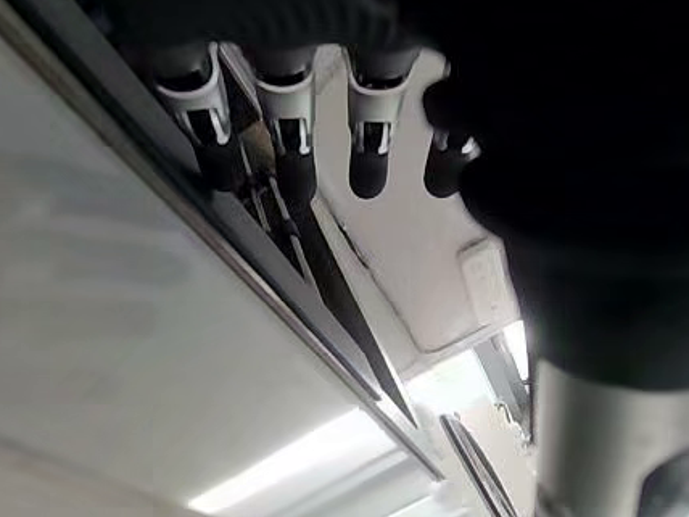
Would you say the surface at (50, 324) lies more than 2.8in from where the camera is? Yes
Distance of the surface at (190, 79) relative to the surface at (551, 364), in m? About 0.093m, straight-line.
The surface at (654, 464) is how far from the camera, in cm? 6.8cm.
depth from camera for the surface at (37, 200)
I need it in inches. Roughly 4.7in from the viewpoint.
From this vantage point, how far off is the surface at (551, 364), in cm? Estimated at 6.4cm.
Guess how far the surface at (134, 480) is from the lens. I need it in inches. 7.9in from the camera.
